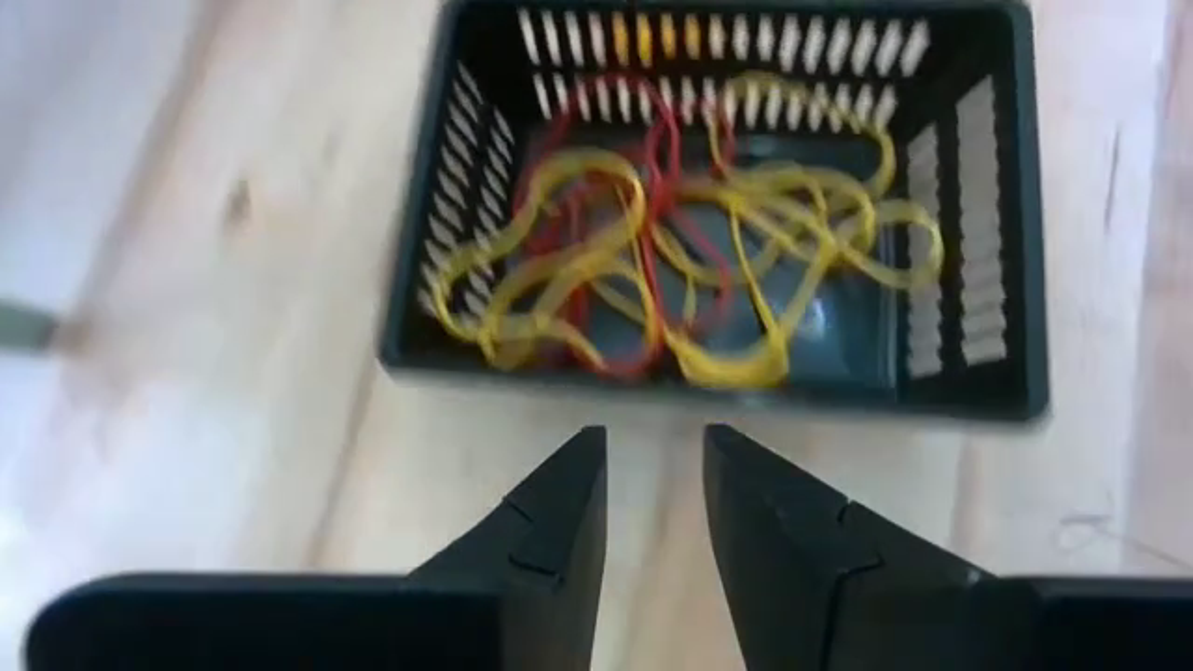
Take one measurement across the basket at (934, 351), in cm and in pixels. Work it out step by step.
Actual size ≈ 15.5 cm
Edge pixels: (405, 210), (1039, 210)
Size in pixels = 1039 - 405 = 634 px
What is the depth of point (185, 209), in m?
0.224
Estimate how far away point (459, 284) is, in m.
0.173
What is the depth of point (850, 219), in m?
0.195
